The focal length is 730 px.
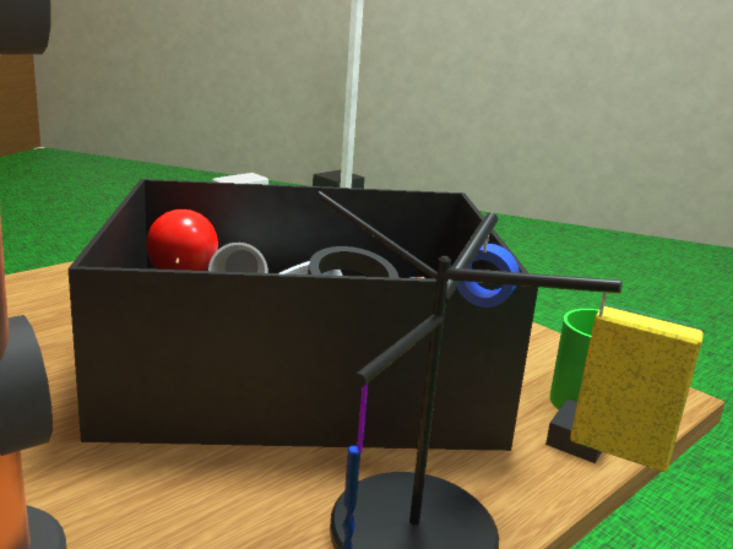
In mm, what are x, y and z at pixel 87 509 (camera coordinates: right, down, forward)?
(-223, 188, 578)

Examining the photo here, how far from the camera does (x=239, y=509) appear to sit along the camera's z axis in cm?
59.3

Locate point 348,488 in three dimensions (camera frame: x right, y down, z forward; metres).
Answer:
(-0.011, 0.128, 0.439)

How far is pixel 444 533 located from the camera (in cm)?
56.7

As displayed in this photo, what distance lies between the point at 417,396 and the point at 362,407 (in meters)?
0.256

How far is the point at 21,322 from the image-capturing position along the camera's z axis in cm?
44.3

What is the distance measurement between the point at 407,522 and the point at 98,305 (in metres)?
0.310

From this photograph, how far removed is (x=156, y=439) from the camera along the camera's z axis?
0.664 m

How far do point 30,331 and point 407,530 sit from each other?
315 mm

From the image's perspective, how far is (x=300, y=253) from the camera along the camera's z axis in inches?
36.26

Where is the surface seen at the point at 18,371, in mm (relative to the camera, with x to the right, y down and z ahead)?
(-204, 57, 421)

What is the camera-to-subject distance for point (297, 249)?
0.919m

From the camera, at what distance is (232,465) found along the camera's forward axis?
0.646m

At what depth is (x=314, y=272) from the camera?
0.752m

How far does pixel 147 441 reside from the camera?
2.178ft

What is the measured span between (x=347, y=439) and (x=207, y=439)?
0.423ft
